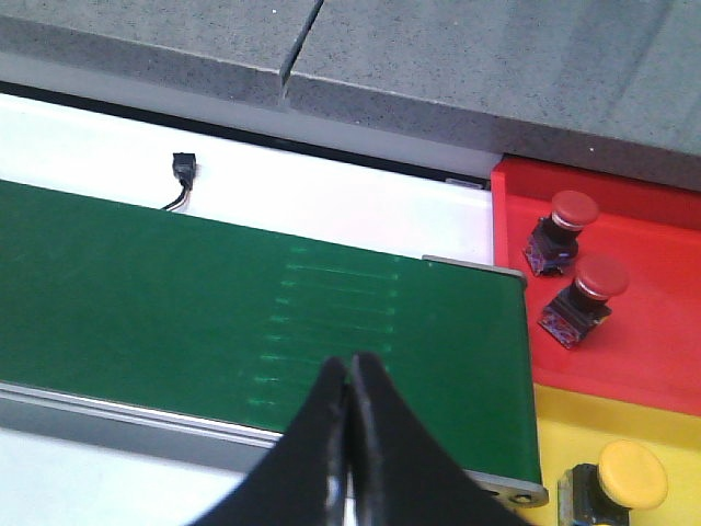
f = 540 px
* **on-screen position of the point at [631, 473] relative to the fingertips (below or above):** below
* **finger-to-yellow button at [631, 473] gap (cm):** 25.5
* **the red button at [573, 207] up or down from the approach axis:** down
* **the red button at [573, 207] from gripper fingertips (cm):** 37.1
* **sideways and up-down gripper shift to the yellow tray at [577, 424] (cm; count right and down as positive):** [+16.1, +18.3]
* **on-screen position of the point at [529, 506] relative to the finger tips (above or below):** below
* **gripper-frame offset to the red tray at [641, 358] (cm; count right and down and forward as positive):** [+23.1, +16.4, +28.2]
